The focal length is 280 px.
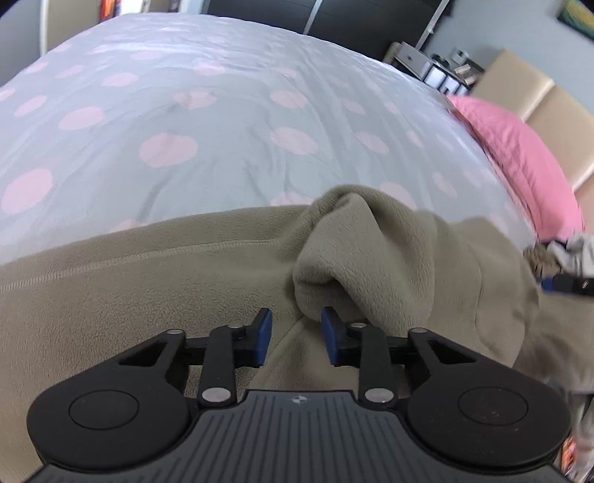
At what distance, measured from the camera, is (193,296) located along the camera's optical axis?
6.67 inches

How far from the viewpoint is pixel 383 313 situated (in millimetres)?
148

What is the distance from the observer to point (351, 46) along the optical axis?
1687mm

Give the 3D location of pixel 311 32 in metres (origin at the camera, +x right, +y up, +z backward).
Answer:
(0.094, 1.599, -1.583)

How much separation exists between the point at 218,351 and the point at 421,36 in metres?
2.517

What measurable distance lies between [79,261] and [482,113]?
4.032ft

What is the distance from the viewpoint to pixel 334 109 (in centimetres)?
50.2

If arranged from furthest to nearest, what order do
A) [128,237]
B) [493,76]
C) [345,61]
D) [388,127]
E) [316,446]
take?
[493,76] → [345,61] → [388,127] → [128,237] → [316,446]

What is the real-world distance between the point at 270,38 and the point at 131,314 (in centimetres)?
93.9

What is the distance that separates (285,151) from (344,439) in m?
0.356

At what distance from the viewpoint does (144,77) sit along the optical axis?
1.232 ft

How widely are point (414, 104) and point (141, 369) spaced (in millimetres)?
981

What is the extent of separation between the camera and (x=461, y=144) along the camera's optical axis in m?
0.738

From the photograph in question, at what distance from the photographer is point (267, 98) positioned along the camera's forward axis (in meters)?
0.436

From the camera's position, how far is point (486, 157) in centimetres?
80.3

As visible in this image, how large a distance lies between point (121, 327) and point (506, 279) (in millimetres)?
345

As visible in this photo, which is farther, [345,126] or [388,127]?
[388,127]

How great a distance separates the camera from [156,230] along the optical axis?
19.6 cm

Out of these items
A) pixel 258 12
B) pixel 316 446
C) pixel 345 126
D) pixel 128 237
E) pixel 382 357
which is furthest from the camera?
pixel 258 12

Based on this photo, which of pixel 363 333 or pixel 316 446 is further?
pixel 363 333

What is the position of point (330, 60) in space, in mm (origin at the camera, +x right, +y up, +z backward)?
(105, 616, -752)

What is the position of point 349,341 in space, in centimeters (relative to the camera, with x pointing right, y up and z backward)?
(1.9, -3.4, -9.8)

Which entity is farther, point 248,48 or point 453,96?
point 453,96
